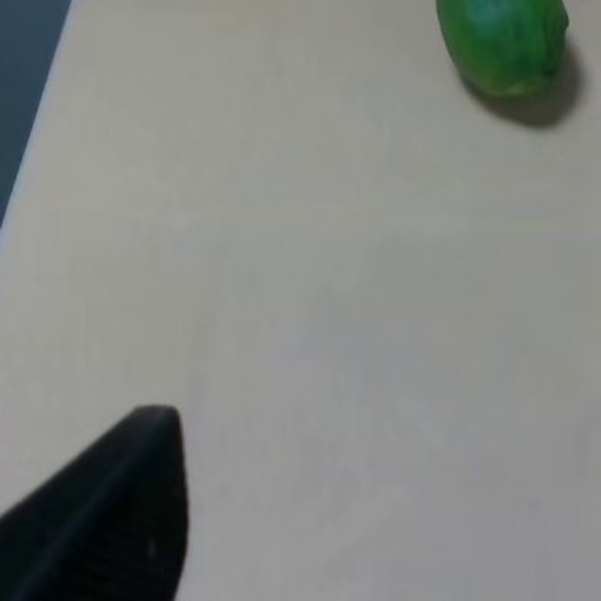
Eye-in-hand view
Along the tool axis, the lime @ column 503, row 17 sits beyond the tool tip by 0.310 m.
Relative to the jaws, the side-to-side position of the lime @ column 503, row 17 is 0.037 m to the right.
